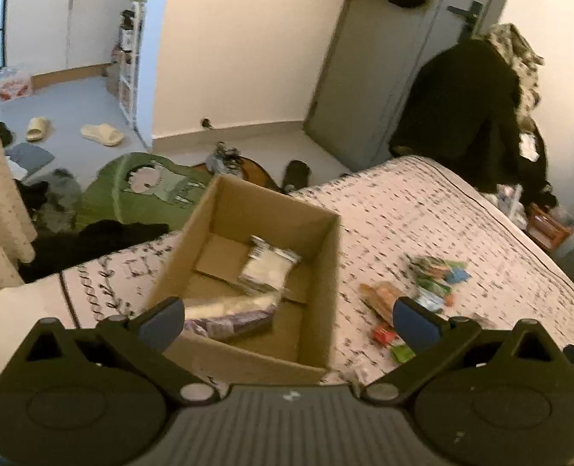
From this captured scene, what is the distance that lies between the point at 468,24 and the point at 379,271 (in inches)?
46.02

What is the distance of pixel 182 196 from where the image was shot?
112.3 centimetres

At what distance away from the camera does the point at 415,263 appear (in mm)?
451

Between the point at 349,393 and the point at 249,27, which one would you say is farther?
the point at 249,27

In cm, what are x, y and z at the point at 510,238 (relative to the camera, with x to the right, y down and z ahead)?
(51.5, 1.6, 60.1)

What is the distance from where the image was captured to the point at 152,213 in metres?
1.03

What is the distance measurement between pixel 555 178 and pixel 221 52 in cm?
141.4

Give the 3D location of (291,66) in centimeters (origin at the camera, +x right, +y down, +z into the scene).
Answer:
(2.1, -83.3, 143.1)

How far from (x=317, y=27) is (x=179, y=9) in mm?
725

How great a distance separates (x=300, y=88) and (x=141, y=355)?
1705 mm

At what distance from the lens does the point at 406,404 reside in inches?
2.33

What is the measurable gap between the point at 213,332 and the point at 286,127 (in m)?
1.57

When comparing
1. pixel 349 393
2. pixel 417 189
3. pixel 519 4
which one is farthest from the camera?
pixel 519 4

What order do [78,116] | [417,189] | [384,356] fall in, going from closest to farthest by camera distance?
[384,356] → [417,189] → [78,116]

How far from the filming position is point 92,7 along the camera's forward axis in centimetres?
140.9

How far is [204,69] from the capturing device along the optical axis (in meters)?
1.17

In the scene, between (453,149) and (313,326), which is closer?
(313,326)

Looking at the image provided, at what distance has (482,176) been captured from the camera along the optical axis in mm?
696

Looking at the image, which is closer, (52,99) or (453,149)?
(453,149)

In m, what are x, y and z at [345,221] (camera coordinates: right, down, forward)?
(0.096, -0.019, 0.513)

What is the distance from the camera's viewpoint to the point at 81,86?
160.0 centimetres

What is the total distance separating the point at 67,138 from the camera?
1.19 m

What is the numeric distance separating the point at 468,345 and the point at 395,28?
152.8cm
